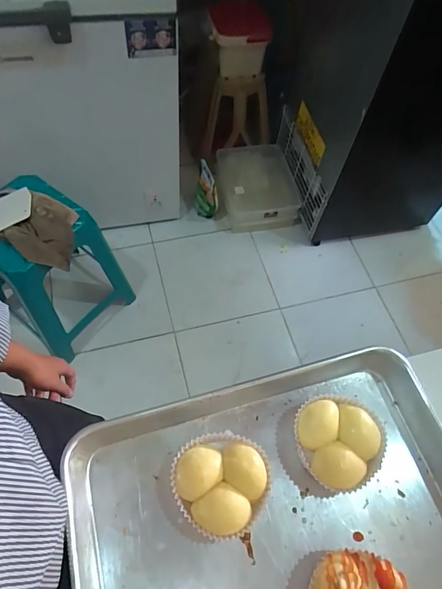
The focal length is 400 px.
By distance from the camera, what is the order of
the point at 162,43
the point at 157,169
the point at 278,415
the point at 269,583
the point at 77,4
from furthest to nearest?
the point at 157,169
the point at 162,43
the point at 77,4
the point at 278,415
the point at 269,583

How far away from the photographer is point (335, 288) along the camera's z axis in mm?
1509

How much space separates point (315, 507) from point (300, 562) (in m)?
0.06

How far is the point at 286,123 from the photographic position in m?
1.59

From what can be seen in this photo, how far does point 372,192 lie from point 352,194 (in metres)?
0.07

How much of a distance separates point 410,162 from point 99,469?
1.26 meters

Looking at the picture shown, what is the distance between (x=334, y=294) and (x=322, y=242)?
0.691 ft

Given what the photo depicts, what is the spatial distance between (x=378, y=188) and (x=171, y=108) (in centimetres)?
72.3

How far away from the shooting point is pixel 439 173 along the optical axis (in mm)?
1312

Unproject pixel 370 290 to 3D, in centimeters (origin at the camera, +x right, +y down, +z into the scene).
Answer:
(54.5, -1.6, 145.2)

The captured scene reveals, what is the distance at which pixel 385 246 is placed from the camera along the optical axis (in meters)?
1.52

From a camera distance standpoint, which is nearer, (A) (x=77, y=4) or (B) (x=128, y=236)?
(A) (x=77, y=4)

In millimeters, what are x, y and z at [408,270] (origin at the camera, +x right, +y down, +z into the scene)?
(693, -90, 1467)

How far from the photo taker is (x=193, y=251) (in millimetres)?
1573

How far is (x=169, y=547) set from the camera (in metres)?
0.41

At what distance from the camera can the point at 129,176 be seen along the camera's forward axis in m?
1.44

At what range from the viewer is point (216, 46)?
126.2cm

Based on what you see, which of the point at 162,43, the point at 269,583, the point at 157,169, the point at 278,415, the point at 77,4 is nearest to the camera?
the point at 269,583

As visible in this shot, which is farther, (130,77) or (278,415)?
(130,77)

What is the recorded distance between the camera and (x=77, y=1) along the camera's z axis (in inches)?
35.37

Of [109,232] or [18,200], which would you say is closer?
[18,200]

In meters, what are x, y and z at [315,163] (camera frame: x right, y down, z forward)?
(0.324, -0.452, 1.369)

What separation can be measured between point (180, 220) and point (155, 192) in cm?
17.6
